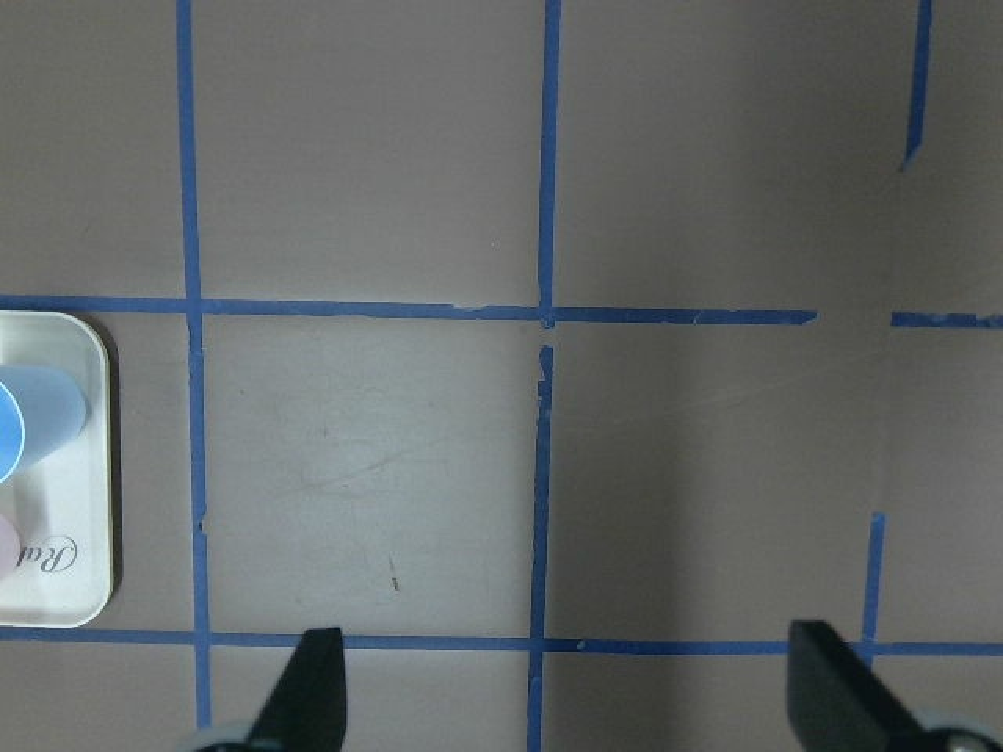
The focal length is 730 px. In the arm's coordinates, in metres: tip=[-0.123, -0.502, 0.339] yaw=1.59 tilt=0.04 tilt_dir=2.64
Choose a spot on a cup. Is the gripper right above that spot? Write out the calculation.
Cup: at (43, 408)
Where the gripper would land: (518, 421)
Error right in the picture ≈ -0.292 m
Error up in the picture ≈ 0.025 m
Picture right, in the arm's axes = (cos(yaw), sin(yaw)) = (cos(1.59), sin(1.59)) = (-0.019, 1.000)
Picture up, in the arm's axes = (-sin(yaw), cos(yaw)) = (-1.000, -0.019)
Move = error right · picture right + error up · picture up = -0.292 · (-0.019, 1.000) + 0.025 · (-1.000, -0.019) = (-0.019, -0.292) m
Goal = tip + move = (-0.123, -0.502) + (-0.019, -0.292) = (-0.142, -0.794) m
Distance to move = √((-0.019)² + (-0.292)²) = 0.293 m
Lined up (within 0.02 m)? 0.293 ≥ 0.02, so no
